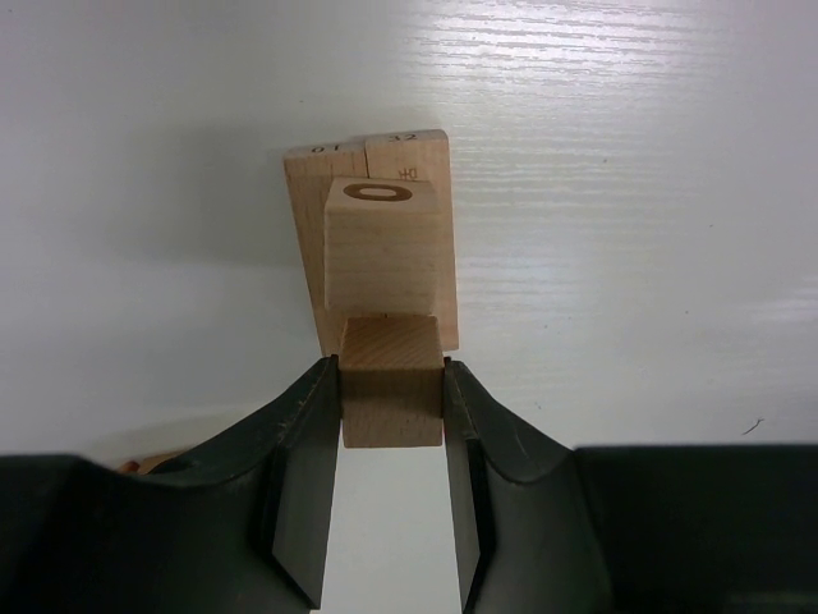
For the pale wooden cube at 381,223, the width is 2.9 centimeters.
